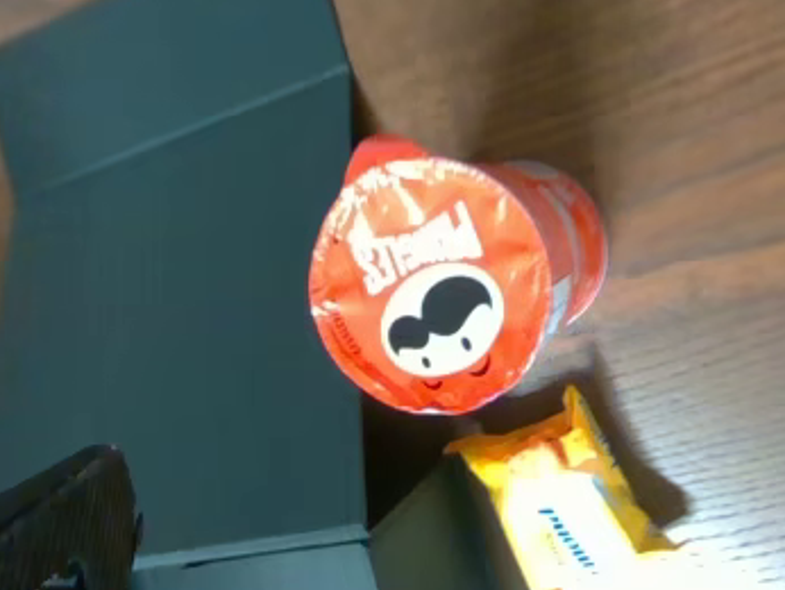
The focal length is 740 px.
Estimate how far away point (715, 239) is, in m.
0.270
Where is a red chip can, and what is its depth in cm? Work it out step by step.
Location: (457, 266)
Endpoints: (432, 410), (476, 167)
Apparent span = √((476 − 432)² + (410 − 167)²) = 247 px
Physical span ≈ 6.9 cm
Distance from the camera = focal length × physical span ÷ apparent span = 740 × 6.9 ÷ 247 = 20.7 cm
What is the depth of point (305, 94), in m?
0.314
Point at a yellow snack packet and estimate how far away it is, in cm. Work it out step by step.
Location: (579, 527)
Endpoints: (520, 430), (604, 572)
Apparent span = √((604 − 520)² + (572 − 430)²) = 165 px
Physical span ≈ 5.9 cm
Distance from the camera = focal length × physical span ÷ apparent span = 740 × 5.9 ÷ 165 = 26.5 cm
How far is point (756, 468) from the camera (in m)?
0.271
